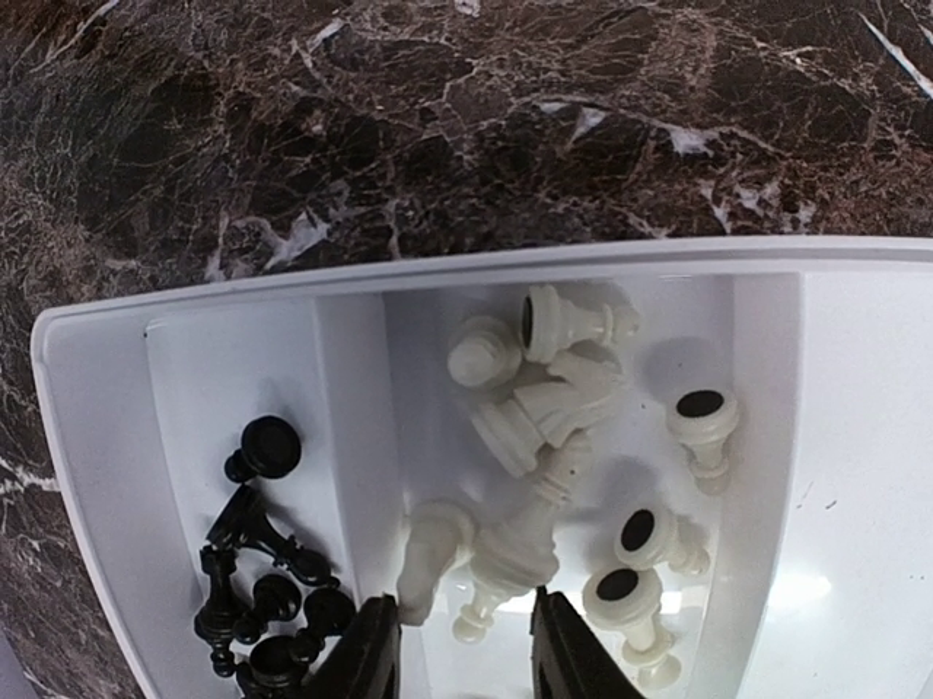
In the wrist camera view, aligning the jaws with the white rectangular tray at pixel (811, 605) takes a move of 10 centimeters right and 2 centimeters down.
